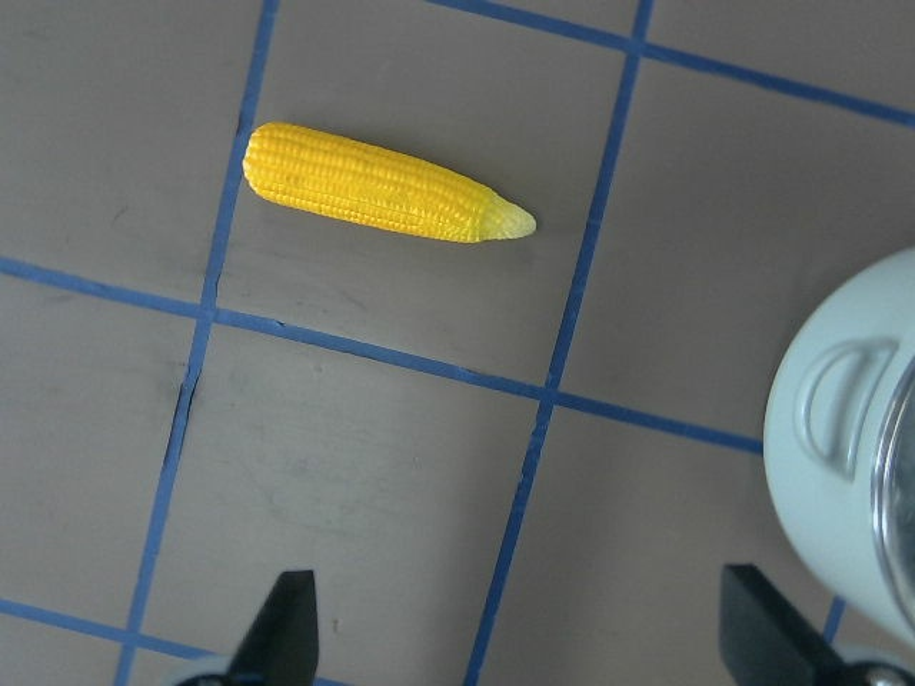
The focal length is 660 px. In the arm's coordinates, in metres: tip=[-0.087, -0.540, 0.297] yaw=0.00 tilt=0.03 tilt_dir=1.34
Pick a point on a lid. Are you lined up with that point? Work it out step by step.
Lid: at (894, 475)
Spot straight below the gripper: (476, 395)
Offset right in the image ≈ 0.204 m
Offset up in the image ≈ -0.022 m
Image right, in the arm's axes = (cos(yaw), sin(yaw)) = (cos(0.00), sin(0.00)) = (1.000, 0.000)
Image up, in the arm's axes = (-sin(yaw), cos(yaw)) = (0.000, 1.000)
Move = offset right * image right + offset up * image up = 0.204 * (1.000, 0.000) + (-0.022) * (0.000, 1.000) = (0.204, -0.022) m
Goal = tip + move = (-0.087, -0.540) + (0.204, -0.022) = (0.117, -0.562) m
Length of the move = sqrt(0.204^2 + (-0.022)^2) = 0.205 m
Lined up (within 0.02 m)? 0.205 >= 0.02, so no
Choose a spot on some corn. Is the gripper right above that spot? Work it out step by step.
Corn: at (300, 167)
Spot straight below the gripper: (476, 395)
Offset right in the image ≈ -0.106 m
Offset up in the image ≈ 0.148 m
Image right, in the arm's axes = (cos(yaw), sin(yaw)) = (cos(0.00), sin(0.00)) = (1.000, 0.000)
Image up, in the arm's axes = (-sin(yaw), cos(yaw)) = (0.000, 1.000)
Move = offset right * image right + offset up * image up = -0.106 * (1.000, 0.000) + 0.148 * (0.000, 1.000) = (-0.106, 0.148) m
Goal = tip + move = (-0.087, -0.540) + (-0.106, 0.148) = (-0.193, -0.392) m
Length of the move = sqrt((-0.106)^2 + 0.148^2) = 0.182 m
Lined up (within 0.02 m)? 0.182 >= 0.02, so no
